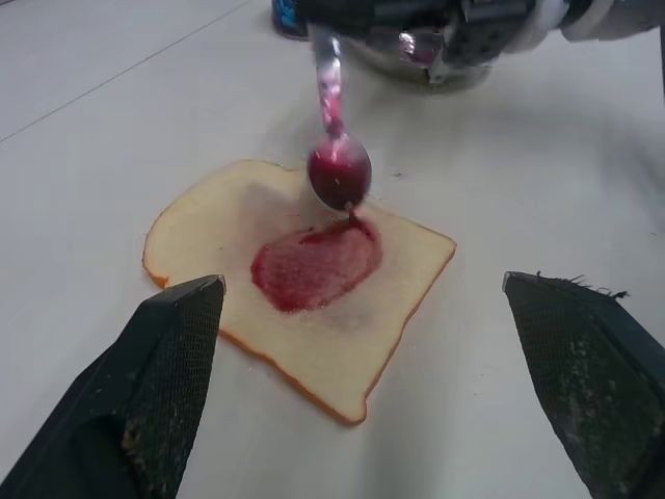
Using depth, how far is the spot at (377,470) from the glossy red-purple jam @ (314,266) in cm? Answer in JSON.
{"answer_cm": 8.9}

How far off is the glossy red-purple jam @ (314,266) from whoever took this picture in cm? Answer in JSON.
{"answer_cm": 19.4}

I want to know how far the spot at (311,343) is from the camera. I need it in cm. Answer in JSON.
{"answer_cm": 17.0}

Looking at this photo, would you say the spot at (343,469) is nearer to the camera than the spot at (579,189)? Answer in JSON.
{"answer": true}

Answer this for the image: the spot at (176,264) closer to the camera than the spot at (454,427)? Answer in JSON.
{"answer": false}

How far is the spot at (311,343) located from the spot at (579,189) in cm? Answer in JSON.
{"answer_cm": 20.5}

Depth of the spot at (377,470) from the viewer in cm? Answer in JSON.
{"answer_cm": 14.9}

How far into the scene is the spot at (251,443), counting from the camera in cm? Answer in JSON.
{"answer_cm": 15.1}

